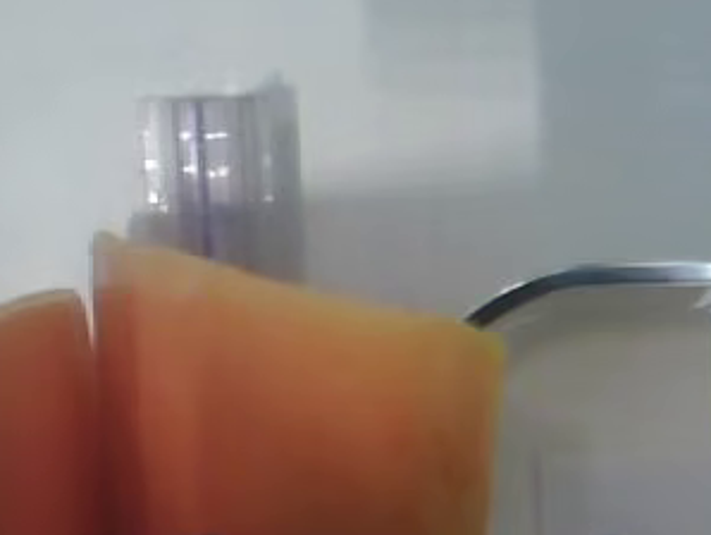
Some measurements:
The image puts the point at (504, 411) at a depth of 0.180 m.
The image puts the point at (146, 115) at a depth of 0.176 m.
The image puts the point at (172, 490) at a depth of 0.139 m.
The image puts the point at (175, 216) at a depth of 0.177 m.
